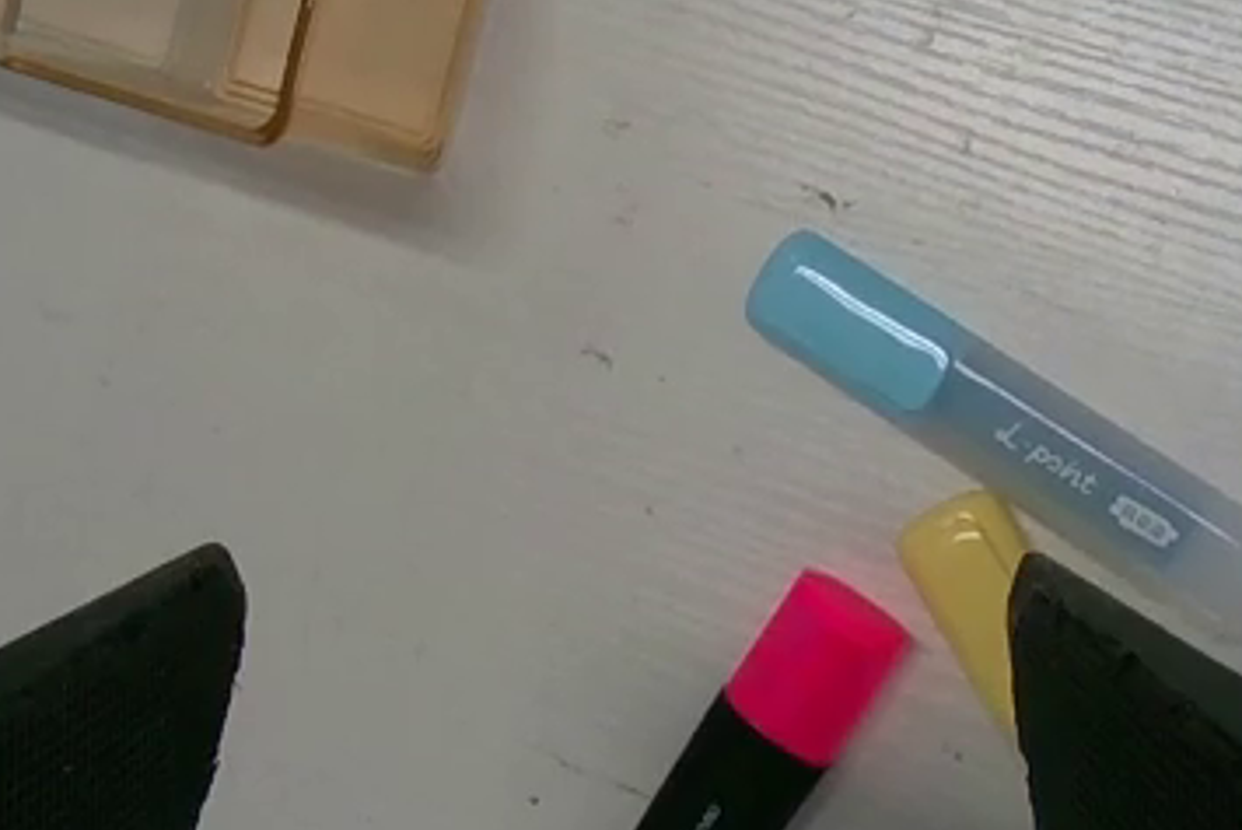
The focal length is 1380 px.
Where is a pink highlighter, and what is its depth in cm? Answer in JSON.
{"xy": [799, 698], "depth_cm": 27.8}
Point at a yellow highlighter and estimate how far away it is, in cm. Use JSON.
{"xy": [963, 551], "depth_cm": 26.9}
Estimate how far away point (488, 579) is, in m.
0.321
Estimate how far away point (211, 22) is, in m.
0.344
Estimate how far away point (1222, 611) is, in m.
0.254
